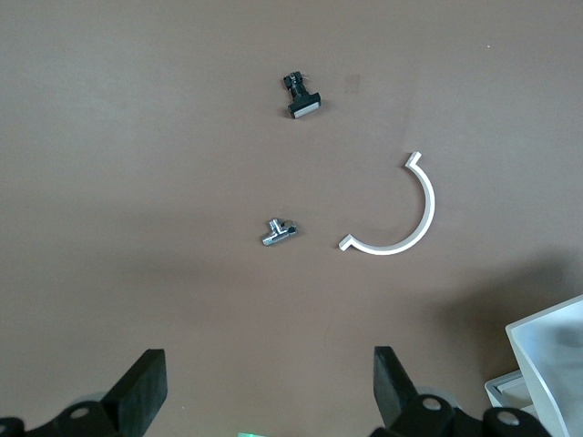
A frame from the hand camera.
9.9 in forward along the gripper axis — would that still leave it short of the white C-shaped clip located at [349, 240]?
(a) Yes
(b) No
Answer: a
Which side would I find the white C-shaped clip located at [349, 240] on relative to my fingers, left or right?
(a) left
(b) right
Answer: b
